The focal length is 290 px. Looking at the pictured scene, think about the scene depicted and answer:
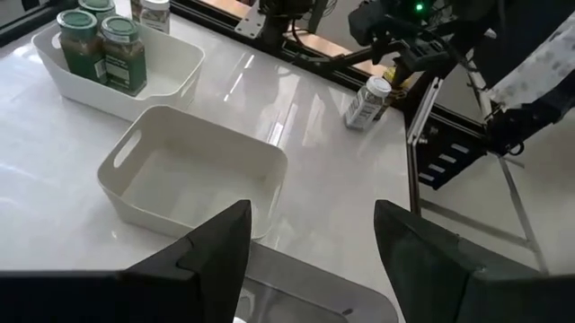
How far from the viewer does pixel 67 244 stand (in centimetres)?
32.0

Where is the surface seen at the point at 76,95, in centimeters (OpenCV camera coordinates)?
(-30.8, -9.9, 41.7)

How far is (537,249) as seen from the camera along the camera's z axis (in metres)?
1.943

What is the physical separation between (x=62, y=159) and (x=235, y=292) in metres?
0.403

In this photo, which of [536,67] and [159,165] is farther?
[536,67]

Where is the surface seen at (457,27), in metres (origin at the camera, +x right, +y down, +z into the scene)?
(0.321, -0.262, 0.551)

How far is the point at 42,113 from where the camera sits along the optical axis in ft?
1.323

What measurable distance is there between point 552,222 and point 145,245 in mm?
2837

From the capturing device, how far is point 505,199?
7.129 feet

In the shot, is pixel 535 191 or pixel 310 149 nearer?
pixel 310 149

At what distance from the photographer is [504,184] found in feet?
7.533

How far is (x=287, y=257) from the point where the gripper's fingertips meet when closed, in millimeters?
231

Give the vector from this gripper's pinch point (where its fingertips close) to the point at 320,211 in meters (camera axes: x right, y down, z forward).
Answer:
(0.038, 0.055, 0.345)

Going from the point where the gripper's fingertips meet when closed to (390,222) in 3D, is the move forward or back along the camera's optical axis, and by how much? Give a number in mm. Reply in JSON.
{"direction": "back", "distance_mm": 18}

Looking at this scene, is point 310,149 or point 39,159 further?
point 310,149

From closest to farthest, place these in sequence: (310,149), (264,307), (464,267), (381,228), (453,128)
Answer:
1. (464,267)
2. (381,228)
3. (264,307)
4. (310,149)
5. (453,128)

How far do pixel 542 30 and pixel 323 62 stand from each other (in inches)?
116.02

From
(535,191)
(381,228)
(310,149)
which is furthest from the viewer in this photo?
(535,191)

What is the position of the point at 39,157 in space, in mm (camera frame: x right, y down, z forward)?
(-318, -9, 366)

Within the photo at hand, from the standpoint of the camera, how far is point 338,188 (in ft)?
1.623

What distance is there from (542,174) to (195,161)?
10.467 feet

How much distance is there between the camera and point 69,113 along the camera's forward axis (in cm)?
41.6

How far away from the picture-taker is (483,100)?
2931 millimetres

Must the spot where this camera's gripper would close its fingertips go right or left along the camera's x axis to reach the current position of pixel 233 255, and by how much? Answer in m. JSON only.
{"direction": "left", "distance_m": 0.026}

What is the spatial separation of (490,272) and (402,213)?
34mm

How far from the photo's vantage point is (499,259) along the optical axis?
63 millimetres

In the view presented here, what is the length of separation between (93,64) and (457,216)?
2088 mm
